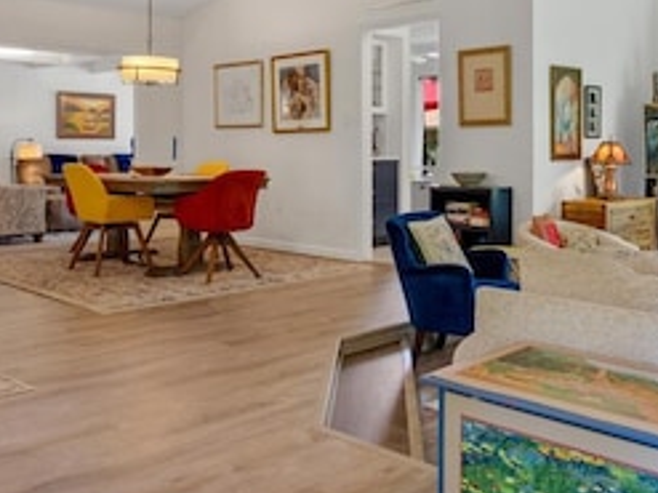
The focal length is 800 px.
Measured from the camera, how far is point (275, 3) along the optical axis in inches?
315

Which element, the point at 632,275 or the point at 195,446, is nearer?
the point at 632,275

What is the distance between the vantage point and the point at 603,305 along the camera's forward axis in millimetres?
2271

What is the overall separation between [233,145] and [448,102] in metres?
3.15

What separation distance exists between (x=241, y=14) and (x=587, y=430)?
7.34 m

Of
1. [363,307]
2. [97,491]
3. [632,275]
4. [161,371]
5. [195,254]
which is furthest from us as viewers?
[195,254]

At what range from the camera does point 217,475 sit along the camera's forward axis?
2887 millimetres

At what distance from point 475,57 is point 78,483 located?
14.4 feet

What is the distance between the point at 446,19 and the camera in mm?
6308

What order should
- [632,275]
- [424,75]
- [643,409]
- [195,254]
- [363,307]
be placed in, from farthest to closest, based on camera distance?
[424,75], [195,254], [363,307], [632,275], [643,409]

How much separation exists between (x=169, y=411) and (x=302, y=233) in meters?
4.64

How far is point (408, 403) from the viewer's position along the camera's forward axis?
12.0 ft

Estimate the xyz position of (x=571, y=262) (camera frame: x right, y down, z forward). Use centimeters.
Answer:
(74, 5, 238)

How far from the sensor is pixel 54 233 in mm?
10187

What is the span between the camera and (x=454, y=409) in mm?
2188

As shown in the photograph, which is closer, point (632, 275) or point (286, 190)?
point (632, 275)

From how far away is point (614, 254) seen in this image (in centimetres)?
272

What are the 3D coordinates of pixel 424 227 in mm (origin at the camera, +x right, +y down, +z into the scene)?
(528, -109, 4294)

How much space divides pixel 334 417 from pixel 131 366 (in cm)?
128

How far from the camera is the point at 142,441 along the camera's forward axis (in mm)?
3237

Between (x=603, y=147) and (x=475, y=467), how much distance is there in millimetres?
4508

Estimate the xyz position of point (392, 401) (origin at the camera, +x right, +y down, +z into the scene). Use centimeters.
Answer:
(31, 69, 372)
